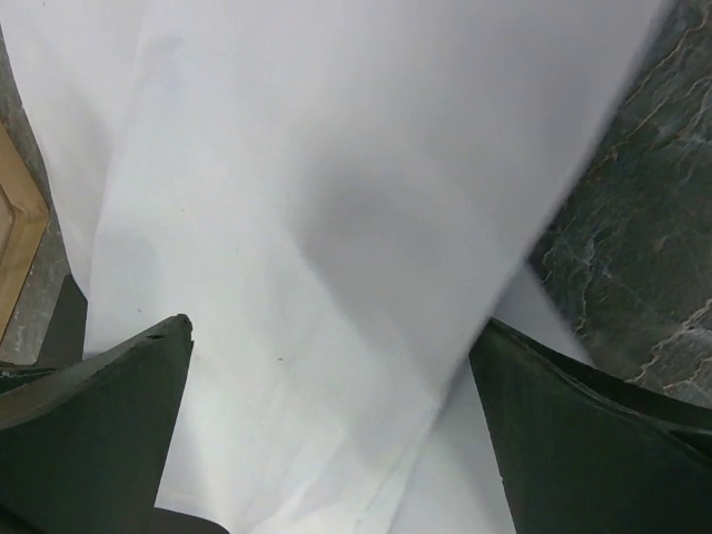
Weighing the point at (175, 257) against the point at (475, 56) for camera distance, the nearer is the point at (475, 56).
From the lens, the point at (447, 304) is about 16.7 cm away.
Measured point to point, the point at (175, 257) and the point at (473, 290) are 15.8 cm apart.
In this image, the depth of the point at (646, 402) is roughly 8.2 cm.
Of the two, the point at (49, 476) and the point at (266, 387), the one nearest the camera is the point at (49, 476).
Seen from the camera, the point at (473, 290) lies at a depth of 16.2 cm.
